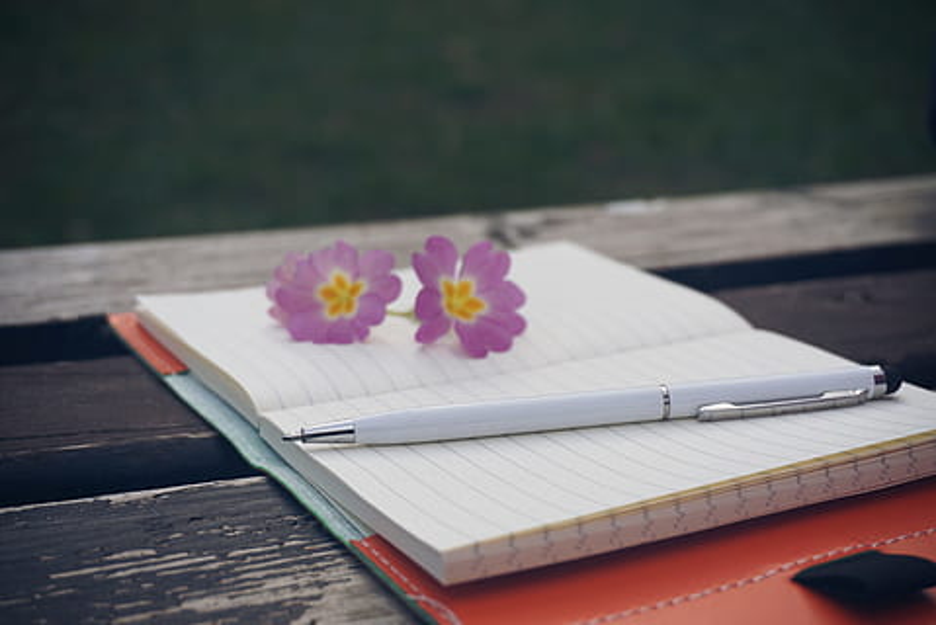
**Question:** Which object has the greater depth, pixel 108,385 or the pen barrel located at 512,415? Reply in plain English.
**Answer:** I'd go with pixel 108,385.

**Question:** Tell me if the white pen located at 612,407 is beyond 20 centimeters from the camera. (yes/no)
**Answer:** yes

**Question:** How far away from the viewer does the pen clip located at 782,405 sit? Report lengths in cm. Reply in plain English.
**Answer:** 36.3 centimeters, roughly.

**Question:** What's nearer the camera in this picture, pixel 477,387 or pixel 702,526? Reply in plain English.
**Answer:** Pretty sure it's pixel 702,526.

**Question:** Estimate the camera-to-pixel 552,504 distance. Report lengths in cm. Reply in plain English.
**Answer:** 32.0 centimeters, roughly.

